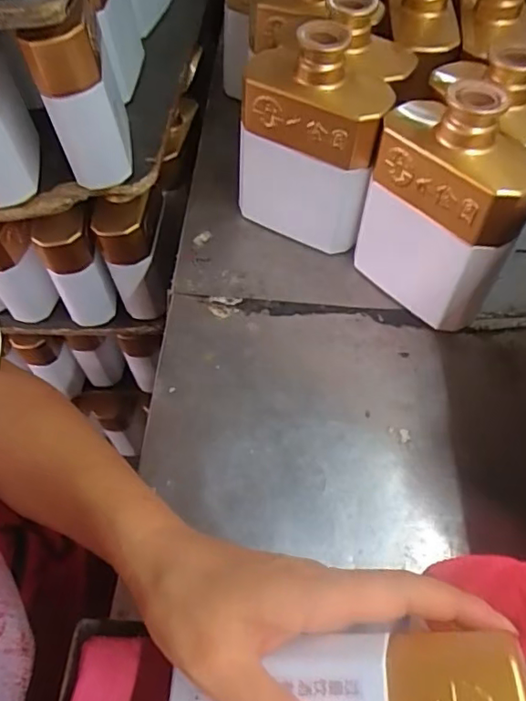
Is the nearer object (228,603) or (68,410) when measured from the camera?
(228,603)

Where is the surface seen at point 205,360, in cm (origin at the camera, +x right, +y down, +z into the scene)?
(-4.4, 0.8, 43.2)

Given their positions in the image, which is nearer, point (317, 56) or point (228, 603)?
point (228, 603)

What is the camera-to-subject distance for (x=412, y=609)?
0.721ft

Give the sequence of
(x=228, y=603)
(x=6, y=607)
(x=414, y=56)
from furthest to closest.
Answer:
(x=414, y=56), (x=6, y=607), (x=228, y=603)

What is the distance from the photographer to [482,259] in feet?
1.287

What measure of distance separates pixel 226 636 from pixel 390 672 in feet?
0.196

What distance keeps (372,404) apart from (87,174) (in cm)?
32.7

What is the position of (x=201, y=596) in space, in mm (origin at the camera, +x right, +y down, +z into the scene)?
(-24, 98, 222)

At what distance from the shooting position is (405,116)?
404 millimetres

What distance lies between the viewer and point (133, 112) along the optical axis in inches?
24.17

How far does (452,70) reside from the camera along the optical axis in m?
0.434

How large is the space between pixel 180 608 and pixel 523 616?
5.35 inches

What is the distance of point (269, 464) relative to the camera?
384mm

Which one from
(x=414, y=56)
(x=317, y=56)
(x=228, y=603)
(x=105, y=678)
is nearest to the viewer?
(x=228, y=603)

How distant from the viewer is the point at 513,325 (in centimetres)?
46.0

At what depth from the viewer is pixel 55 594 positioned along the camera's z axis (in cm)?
36.9

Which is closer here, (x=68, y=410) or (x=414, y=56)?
(x=68, y=410)

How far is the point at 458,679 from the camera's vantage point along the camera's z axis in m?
0.192

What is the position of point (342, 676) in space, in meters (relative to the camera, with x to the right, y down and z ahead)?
(0.029, 0.119, 0.206)

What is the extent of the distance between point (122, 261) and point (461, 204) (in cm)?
34.6

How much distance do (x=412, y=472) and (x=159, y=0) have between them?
0.664 meters

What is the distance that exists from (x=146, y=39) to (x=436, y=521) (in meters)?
0.636
